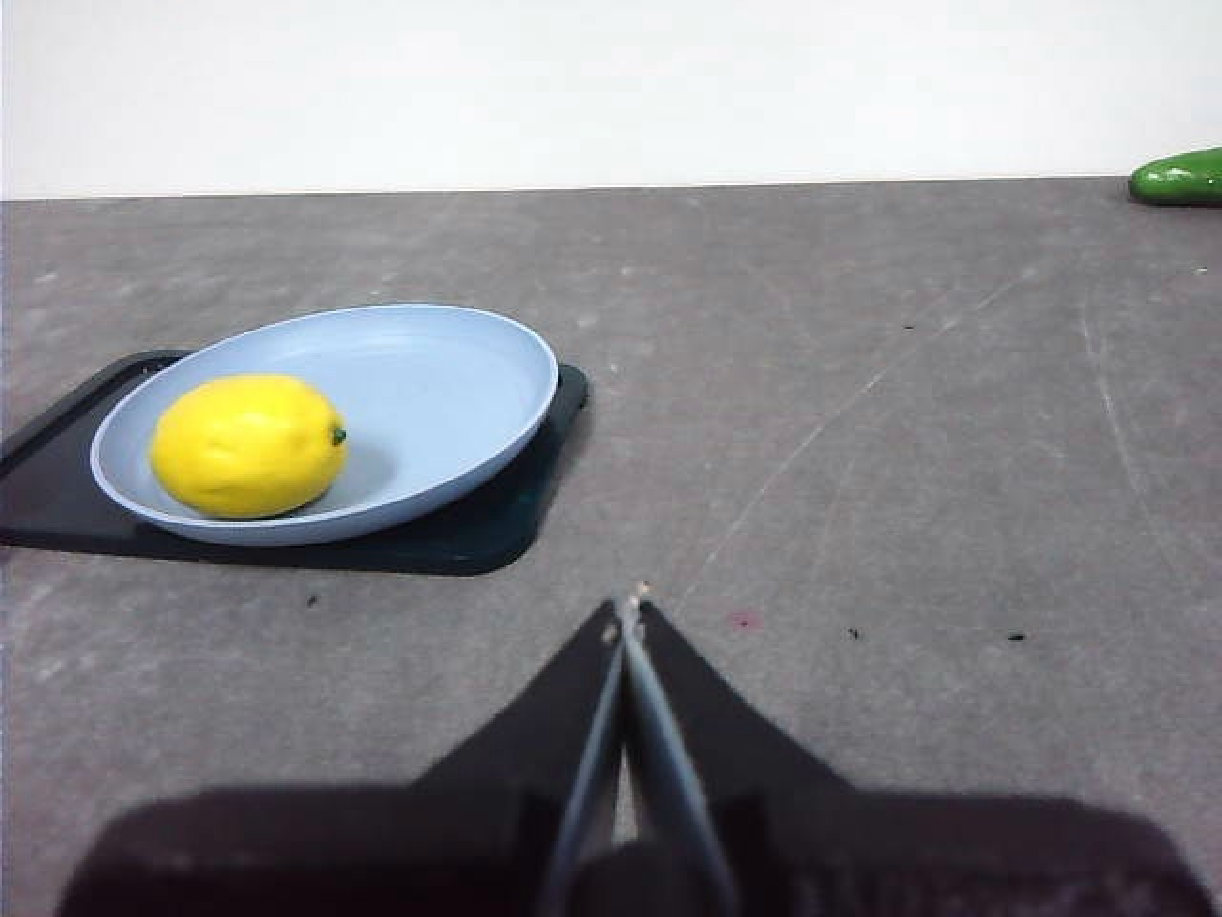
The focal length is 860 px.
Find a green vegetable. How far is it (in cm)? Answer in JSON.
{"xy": [1186, 180], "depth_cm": 62.0}
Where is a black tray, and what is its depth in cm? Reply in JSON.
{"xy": [52, 505], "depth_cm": 37.5}
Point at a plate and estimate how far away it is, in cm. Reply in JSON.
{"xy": [443, 390], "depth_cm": 42.6}
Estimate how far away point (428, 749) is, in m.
0.265
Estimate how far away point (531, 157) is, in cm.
74.5
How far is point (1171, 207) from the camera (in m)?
0.634
